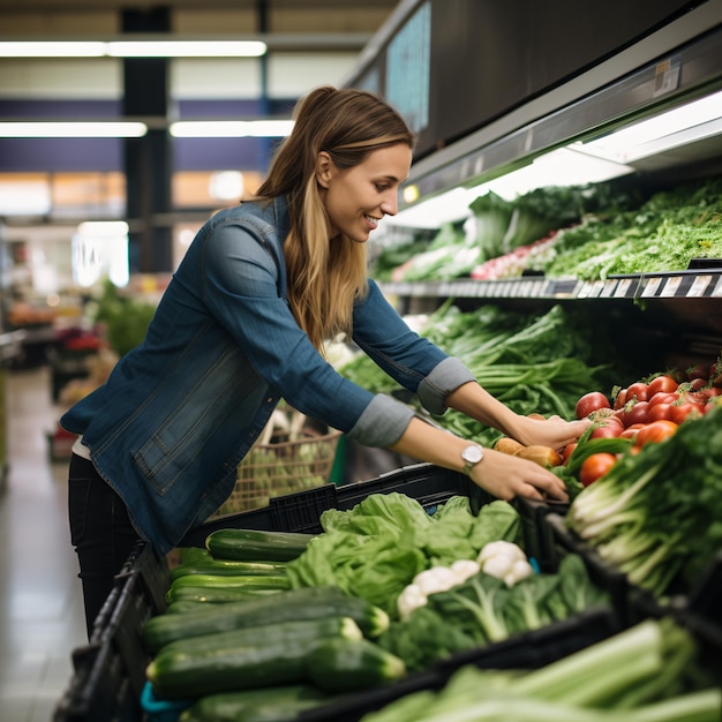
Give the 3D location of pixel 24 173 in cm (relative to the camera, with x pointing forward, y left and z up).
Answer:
(1805, 740, 412)

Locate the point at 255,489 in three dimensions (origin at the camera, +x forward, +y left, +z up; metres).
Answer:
(3.51, 0.45, -0.55)

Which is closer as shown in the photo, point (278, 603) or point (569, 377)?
point (278, 603)

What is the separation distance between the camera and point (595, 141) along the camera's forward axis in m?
2.83

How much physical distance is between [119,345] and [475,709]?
320 inches

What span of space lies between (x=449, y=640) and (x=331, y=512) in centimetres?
86

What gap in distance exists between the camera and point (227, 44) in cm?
772

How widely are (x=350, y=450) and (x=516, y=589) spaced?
381 centimetres

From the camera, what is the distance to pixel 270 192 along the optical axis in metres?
2.30

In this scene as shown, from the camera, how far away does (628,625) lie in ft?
4.58

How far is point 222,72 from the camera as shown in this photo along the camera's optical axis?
52.7 feet

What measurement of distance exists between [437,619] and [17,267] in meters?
19.7

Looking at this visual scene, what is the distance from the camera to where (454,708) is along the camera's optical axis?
1.14m

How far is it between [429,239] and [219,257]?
15.1 ft

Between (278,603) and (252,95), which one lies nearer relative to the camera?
(278,603)

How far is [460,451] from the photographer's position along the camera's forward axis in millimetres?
1880

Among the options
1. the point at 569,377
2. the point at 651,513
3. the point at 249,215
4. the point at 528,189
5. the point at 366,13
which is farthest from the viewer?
the point at 366,13

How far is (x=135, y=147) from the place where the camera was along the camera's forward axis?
1655cm

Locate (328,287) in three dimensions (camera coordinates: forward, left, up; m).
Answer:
(2.36, 0.09, 0.21)

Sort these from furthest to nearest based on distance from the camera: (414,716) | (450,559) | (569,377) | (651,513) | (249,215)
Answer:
1. (569,377)
2. (249,215)
3. (450,559)
4. (651,513)
5. (414,716)

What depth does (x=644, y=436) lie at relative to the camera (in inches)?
74.8

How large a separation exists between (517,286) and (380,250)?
11.9 ft

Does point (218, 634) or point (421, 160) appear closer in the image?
point (218, 634)
